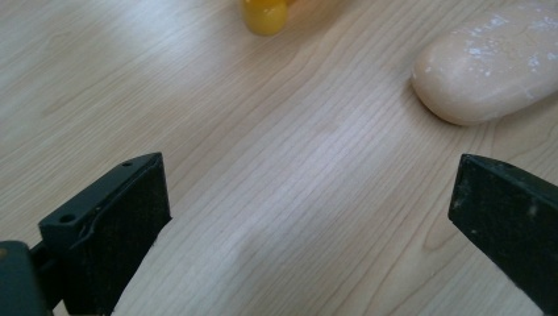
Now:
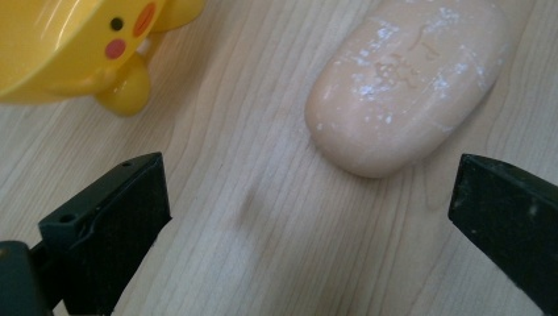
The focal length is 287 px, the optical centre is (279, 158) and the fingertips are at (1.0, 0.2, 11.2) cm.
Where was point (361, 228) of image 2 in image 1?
[432, 160]
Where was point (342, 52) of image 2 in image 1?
[459, 27]
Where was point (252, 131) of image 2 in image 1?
[360, 71]
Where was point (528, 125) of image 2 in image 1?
out of view
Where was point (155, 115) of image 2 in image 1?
[284, 41]
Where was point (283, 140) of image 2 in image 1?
[384, 85]
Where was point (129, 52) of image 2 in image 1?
out of view
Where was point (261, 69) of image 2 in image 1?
[379, 34]
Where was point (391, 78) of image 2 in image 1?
[496, 49]
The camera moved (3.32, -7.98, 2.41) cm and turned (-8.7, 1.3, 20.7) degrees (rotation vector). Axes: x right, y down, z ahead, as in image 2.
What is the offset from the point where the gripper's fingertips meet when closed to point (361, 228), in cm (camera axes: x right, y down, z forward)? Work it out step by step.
In image 1: (432, 160)
Lens distortion: small
With the camera's turn undone = (432, 160) rotated by (8.7, -1.3, -20.7) degrees = (410, 63)
Shift in y = 63 − 228 = -165 px
Pixels from centre = 63 − 158 = -95 px
Depth = (focal length × move down − pixels from centre × move ahead) ÷ shift = (287 × (-7.98) − (-95) × 2.41) ÷ (-165) = (-2290.26 − (-228.95)) ÷ (-165) = -2061.31 ÷ (-165) = 12.5 cm
Right of the camera = (x − centre x) × depth ÷ focal length = (361 − 279) × 12.5 ÷ 287 = 3.6 cm
Down from the camera = (y − centre y) × depth ÷ focal length = (228 − 158) × 12.5 ÷ 287 = 3.0 cm
From the fingertips = (right, down, depth) − fingertips = (3.6, 3.0, 12.5) − (1.0, 0.2, 11.2) = (2.6, 2.8, 1.3) cm
Would closing now pinch that exact spot? no
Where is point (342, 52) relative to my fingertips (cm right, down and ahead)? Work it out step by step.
In image 1: (459, 27)
Lens distortion: small
With the camera's turn undone = (459, 27) rotated by (8.7, -1.3, -20.7) degrees = (397, -89)
Shift in y = -89 − 52 = -141 px
Pixels from centre = -89 − 158 = -247 px
Depth = (focal length × move down − pixels from centre × move ahead) ÷ shift = (287 × (-7.98) − (-247) × 2.41) ÷ (-141) = (-2290.26 − (-595.27)) ÷ (-141) = -1694.99 ÷ (-141) = 12.0 cm
Right of the camera = (x − centre x) × depth ÷ focal length = (342 − 279) × 12.0 ÷ 287 = 2.6 cm
Down from the camera = (y − centre y) × depth ÷ focal length = (52 − 158) × 12.0 ÷ 287 = -4.4 cm
From the fingertips = (right, down, depth) − fingertips = (2.6, -4.4, 12.0) − (1.0, 0.2, 11.2) = (1.6, -4.6, 0.8) cm
Would closing now pinch that exact spot? no
